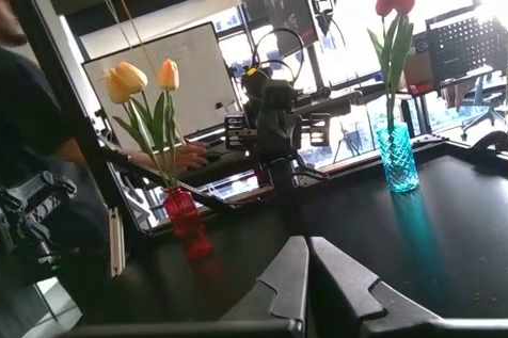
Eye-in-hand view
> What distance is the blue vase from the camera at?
23.6 inches
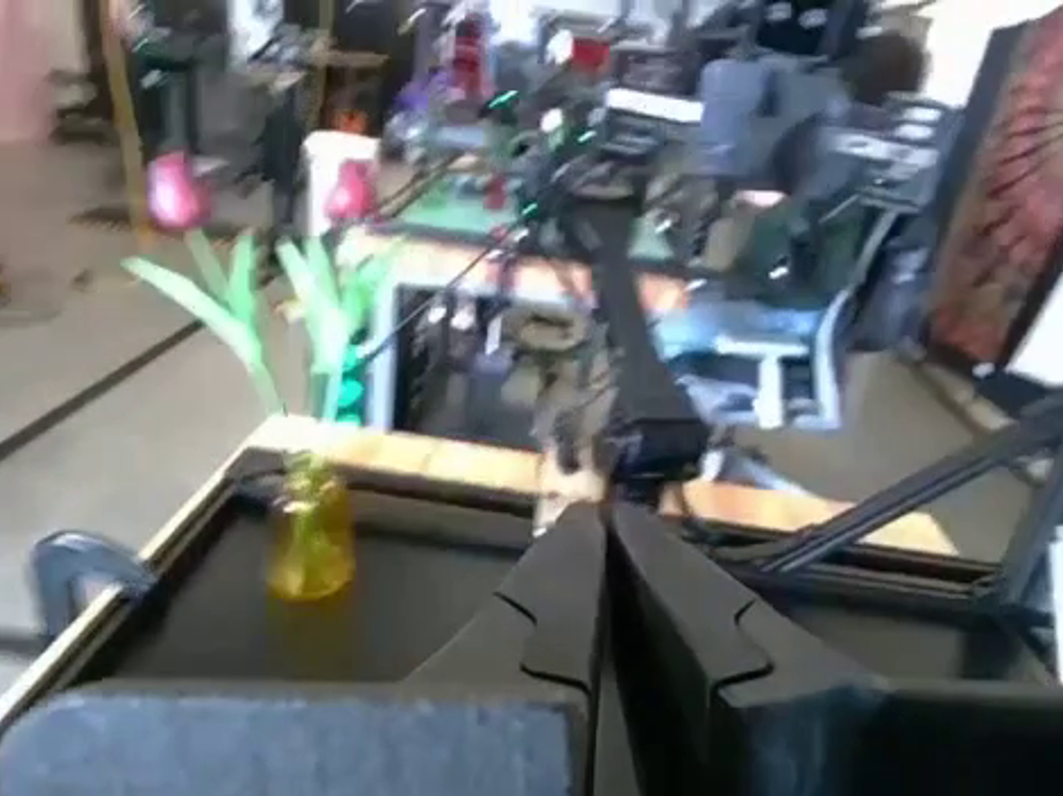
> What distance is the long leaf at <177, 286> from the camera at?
19.6 inches
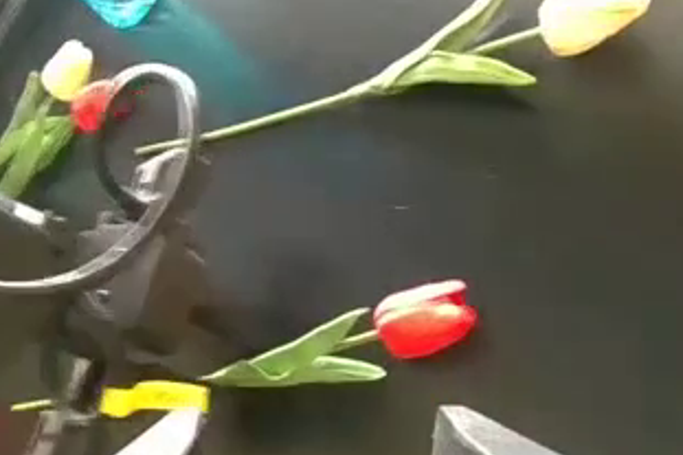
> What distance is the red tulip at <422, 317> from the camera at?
13.4 inches
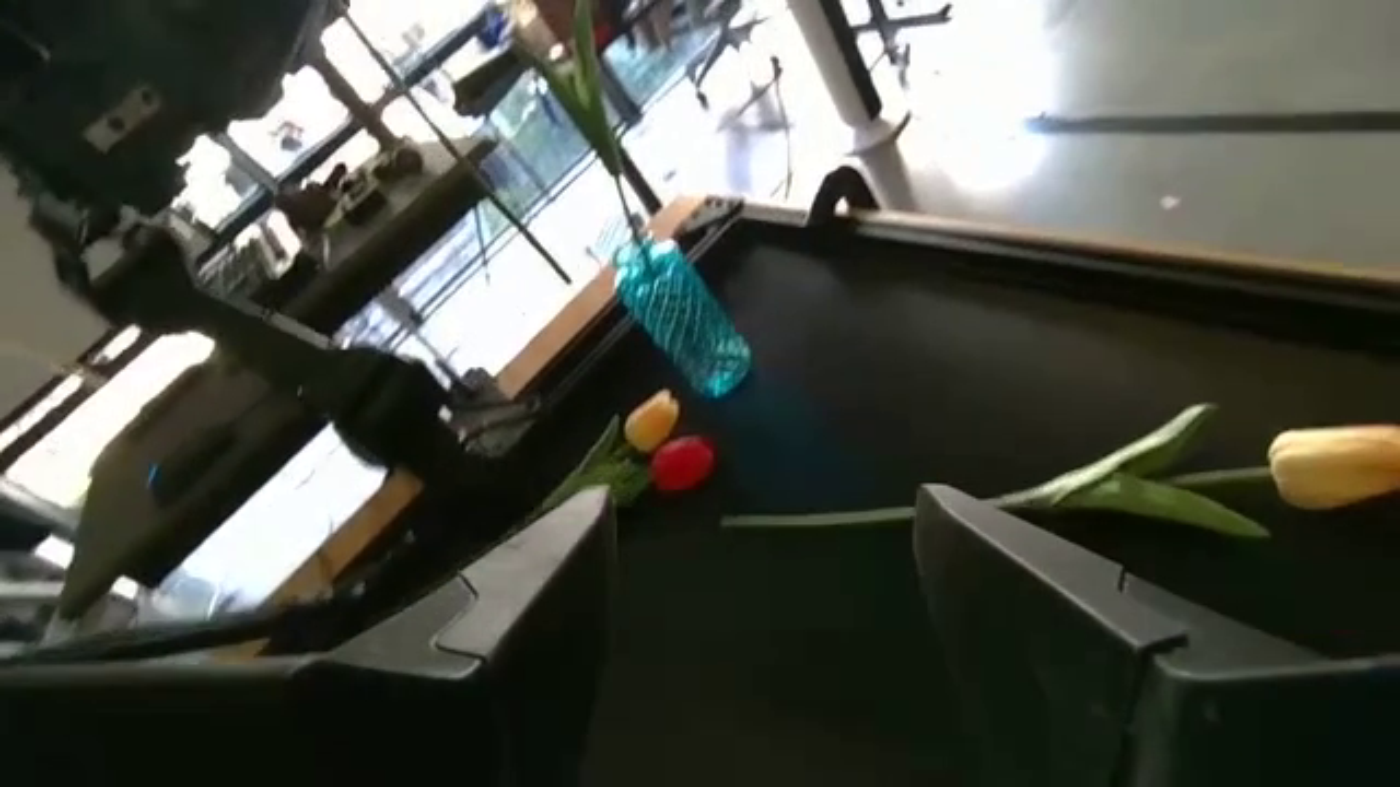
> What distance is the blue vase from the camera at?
19.9 inches
